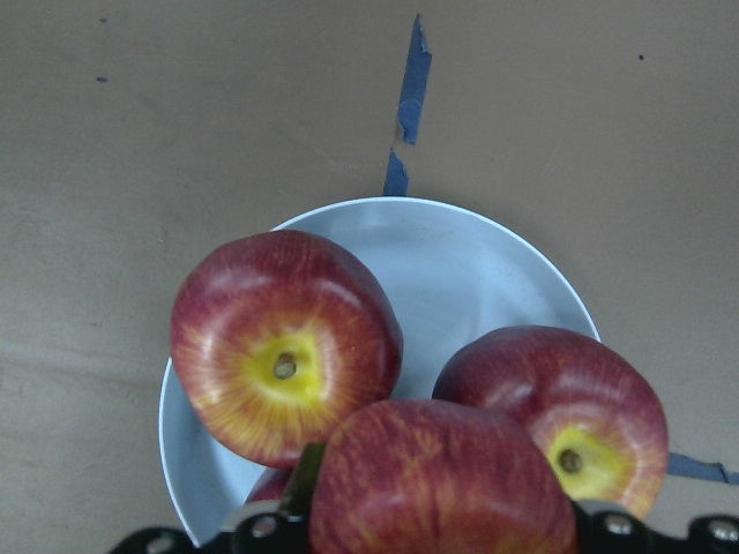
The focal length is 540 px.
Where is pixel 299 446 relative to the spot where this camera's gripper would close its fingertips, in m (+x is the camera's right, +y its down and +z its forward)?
(-0.034, -0.007, 0.002)

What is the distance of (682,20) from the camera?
228 mm

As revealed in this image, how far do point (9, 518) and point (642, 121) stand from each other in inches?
12.79

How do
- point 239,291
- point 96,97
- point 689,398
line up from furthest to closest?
point 689,398, point 96,97, point 239,291

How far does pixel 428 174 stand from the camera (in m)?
0.228

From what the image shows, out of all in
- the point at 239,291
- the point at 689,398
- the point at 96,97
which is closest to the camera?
the point at 239,291

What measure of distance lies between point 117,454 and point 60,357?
0.159 feet

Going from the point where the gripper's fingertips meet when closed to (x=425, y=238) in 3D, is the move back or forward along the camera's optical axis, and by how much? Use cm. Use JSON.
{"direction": "forward", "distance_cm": 6.0}

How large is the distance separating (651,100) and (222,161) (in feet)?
0.607

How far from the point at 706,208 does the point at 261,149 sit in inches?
7.66

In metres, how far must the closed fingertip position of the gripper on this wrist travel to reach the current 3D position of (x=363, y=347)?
0.040

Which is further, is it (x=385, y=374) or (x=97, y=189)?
(x=97, y=189)

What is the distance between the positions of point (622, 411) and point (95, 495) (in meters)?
0.217

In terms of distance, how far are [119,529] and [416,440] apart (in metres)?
0.185

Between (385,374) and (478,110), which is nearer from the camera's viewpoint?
(385,374)

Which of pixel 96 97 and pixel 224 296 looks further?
pixel 96 97

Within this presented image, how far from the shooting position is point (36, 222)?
22.3cm

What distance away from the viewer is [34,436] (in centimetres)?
23.0

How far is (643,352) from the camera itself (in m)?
0.239

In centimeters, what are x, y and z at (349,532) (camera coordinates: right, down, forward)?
(-0.4, 5.0, 10.6)

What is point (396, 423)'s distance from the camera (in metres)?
0.123

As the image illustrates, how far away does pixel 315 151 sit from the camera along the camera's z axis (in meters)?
0.225

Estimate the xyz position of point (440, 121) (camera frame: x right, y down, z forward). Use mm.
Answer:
(29, -66, 226)

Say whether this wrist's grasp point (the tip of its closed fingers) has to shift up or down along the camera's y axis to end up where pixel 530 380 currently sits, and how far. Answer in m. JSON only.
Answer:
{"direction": "up", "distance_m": 0.026}

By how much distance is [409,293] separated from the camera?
22.7 centimetres

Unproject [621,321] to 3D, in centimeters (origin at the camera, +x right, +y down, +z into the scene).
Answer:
(11.1, 1.9, 23.8)

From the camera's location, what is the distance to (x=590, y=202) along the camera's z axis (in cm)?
23.2
